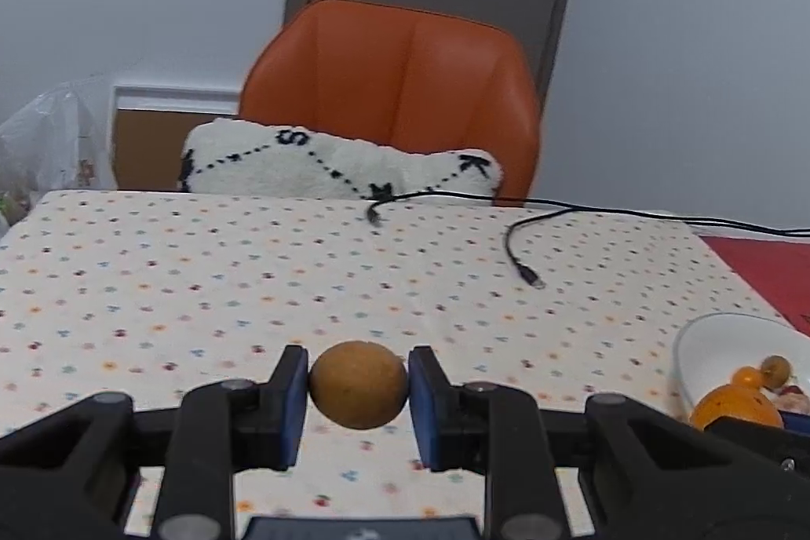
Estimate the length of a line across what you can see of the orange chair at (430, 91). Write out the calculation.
Physical span: about 44.7 cm
Edge pixels: (270, 42), (539, 125)
Apparent span = sqrt((539 - 270)^2 + (125 - 42)^2) = 282 px
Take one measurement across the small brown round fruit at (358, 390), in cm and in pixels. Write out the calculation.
Physical span: about 2.1 cm
Edge pixels: (358, 341), (358, 430)
Apparent span = 430 - 341 = 89 px
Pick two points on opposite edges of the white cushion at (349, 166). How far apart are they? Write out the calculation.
Physical span: about 48.3 cm
Edge pixels: (181, 154), (503, 177)
Apparent span = sqrt((503 - 181)^2 + (177 - 154)^2) = 323 px
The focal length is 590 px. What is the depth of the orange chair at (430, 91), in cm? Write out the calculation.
Depth = focal length * physical span / apparent span = 590 * 44.7 / 282 = 93.5 cm
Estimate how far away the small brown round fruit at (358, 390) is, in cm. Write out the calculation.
Depth = focal length * physical span / apparent span = 590 * 2.1 / 89 = 13.9 cm
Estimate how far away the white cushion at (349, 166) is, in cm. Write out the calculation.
Depth = focal length * physical span / apparent span = 590 * 48.3 / 323 = 88.2 cm
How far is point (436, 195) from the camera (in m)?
0.720
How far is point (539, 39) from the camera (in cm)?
178.9
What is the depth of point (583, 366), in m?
0.381
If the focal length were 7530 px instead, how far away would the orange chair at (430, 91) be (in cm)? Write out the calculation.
Depth = focal length * physical span / apparent span = 7530 * 44.7 / 282 = 1193.6 cm
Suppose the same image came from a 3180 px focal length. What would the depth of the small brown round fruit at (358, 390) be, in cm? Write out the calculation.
Depth = focal length * physical span / apparent span = 3180 * 2.1 / 89 = 75.0 cm
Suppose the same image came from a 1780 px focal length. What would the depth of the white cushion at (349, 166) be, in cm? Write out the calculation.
Depth = focal length * physical span / apparent span = 1780 * 48.3 / 323 = 266.2 cm
